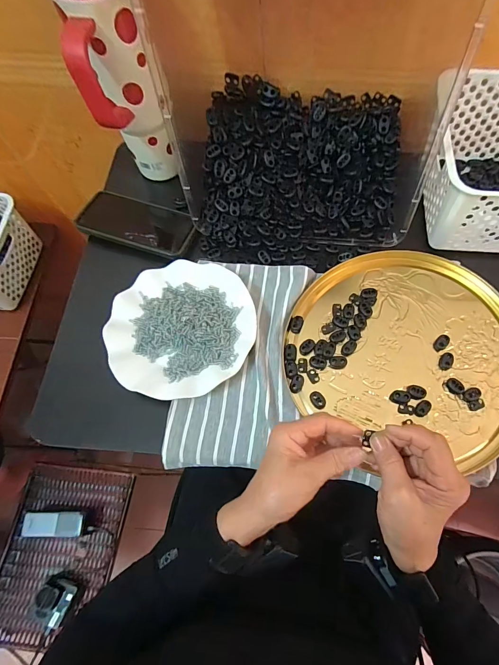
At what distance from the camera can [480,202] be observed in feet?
1.24

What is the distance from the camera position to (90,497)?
78.7 cm

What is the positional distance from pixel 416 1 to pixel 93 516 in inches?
41.02

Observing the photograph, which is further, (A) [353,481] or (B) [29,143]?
(B) [29,143]

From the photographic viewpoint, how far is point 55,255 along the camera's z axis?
0.85 meters

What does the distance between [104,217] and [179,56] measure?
9.20 inches

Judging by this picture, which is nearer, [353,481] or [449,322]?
[353,481]

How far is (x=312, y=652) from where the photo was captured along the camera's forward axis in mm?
279

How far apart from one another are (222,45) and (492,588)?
1.02m

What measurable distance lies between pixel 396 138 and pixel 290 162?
145 mm

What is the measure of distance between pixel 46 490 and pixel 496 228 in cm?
101.6

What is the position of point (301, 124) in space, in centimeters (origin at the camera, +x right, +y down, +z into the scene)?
(7.8, -27.3, 49.0)

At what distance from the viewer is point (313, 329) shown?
0.43m

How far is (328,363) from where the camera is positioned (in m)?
0.40

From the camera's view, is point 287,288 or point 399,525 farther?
point 287,288

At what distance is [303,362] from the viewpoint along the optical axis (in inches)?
16.12

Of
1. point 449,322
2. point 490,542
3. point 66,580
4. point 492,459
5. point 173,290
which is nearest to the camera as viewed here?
point 492,459

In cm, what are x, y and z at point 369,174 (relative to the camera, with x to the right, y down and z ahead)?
(17.2, -21.3, 48.1)

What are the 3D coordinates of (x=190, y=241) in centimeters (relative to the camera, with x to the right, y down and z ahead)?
(-7.8, -12.2, 51.7)

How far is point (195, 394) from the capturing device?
0.40m

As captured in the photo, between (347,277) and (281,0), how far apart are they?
318 mm

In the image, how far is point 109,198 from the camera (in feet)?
1.86

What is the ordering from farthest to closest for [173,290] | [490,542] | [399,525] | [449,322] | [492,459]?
1. [490,542]
2. [173,290]
3. [449,322]
4. [492,459]
5. [399,525]
